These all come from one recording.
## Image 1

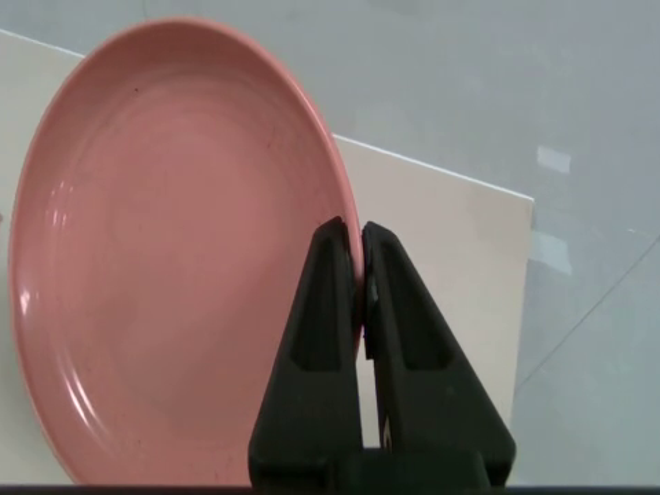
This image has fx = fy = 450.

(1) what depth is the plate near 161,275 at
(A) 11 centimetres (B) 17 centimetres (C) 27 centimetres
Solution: (B) 17 centimetres
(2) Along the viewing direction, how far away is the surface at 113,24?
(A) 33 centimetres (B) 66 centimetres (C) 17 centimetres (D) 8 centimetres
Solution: (B) 66 centimetres
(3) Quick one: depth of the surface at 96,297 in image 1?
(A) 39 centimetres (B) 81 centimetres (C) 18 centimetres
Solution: (C) 18 centimetres
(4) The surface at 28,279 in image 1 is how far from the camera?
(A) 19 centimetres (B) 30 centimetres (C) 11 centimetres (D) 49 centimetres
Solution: (A) 19 centimetres
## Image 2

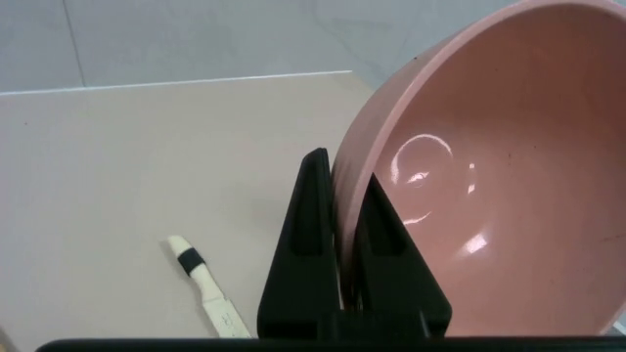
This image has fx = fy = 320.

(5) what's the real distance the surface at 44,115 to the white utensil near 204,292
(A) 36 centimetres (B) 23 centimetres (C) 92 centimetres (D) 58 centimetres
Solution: (A) 36 centimetres
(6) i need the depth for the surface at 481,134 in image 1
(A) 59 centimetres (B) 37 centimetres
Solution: (A) 59 centimetres
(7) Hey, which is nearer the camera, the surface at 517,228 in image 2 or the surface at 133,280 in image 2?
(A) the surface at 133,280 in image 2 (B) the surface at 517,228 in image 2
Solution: (B) the surface at 517,228 in image 2
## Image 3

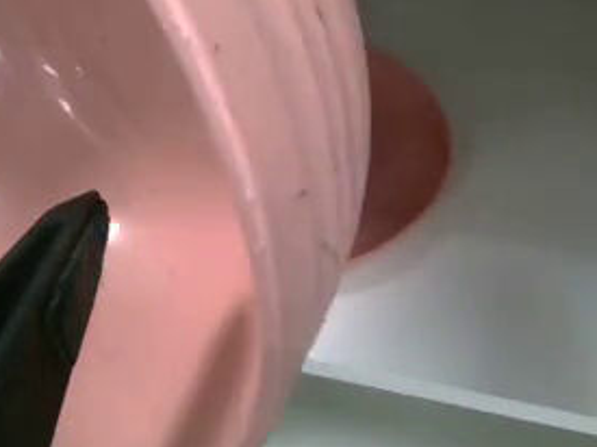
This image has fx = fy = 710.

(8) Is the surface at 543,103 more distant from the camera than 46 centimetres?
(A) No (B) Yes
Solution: (A) No
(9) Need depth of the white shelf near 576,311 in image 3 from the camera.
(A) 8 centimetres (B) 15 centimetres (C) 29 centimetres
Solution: (C) 29 centimetres
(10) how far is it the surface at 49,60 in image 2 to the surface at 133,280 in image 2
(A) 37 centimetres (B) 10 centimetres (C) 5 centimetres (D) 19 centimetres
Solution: (A) 37 centimetres
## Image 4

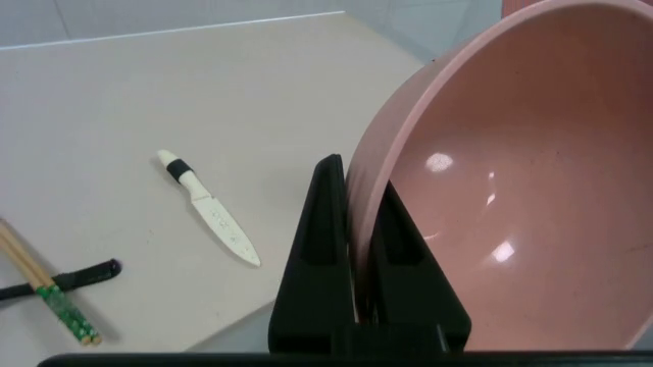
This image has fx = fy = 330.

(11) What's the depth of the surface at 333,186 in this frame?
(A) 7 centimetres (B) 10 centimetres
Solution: (B) 10 centimetres
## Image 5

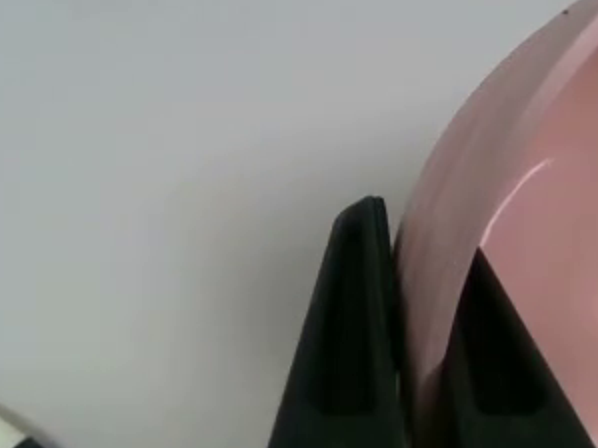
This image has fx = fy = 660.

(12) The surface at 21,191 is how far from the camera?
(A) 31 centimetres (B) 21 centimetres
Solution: (A) 31 centimetres
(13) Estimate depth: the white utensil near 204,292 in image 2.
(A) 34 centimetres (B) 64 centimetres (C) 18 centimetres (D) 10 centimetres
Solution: (A) 34 centimetres
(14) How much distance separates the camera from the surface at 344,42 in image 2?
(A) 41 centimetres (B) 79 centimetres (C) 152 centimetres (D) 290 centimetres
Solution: (B) 79 centimetres
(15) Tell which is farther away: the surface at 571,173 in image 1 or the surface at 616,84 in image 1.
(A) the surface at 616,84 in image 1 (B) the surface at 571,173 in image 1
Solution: (B) the surface at 571,173 in image 1
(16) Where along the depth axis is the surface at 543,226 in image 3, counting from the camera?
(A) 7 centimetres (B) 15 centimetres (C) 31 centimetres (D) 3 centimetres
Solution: (C) 31 centimetres
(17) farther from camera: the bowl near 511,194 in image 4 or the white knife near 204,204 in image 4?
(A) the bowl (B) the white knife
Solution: (B) the white knife
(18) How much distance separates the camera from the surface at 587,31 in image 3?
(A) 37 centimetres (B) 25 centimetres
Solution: (A) 37 centimetres
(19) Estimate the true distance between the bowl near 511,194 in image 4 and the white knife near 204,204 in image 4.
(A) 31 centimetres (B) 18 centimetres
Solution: (A) 31 centimetres
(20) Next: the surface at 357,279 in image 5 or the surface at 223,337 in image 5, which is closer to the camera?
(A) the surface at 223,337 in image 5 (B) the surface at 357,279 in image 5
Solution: (B) the surface at 357,279 in image 5
